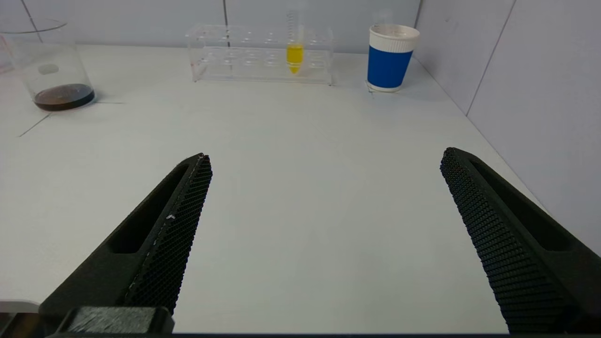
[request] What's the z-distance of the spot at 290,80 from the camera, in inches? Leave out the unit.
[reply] 20.8
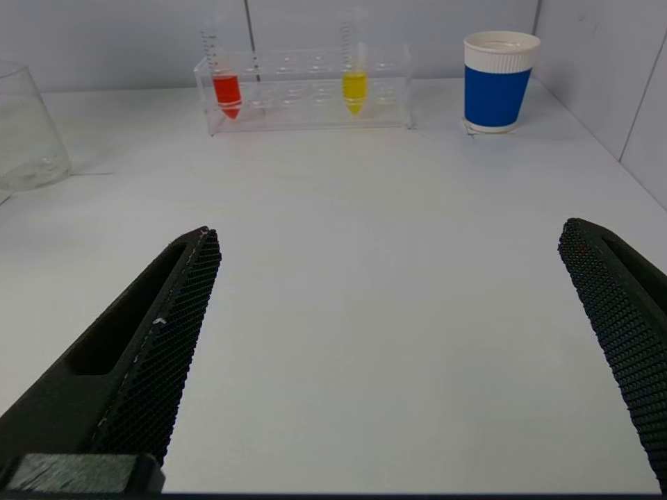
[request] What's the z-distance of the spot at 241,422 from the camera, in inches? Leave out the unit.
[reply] 9.4
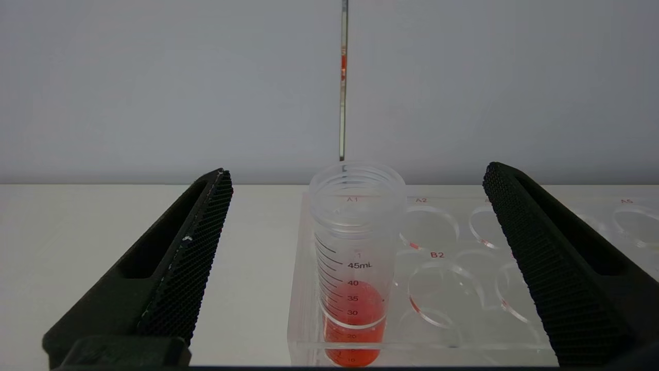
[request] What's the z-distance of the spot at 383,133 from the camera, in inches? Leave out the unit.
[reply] 11.0
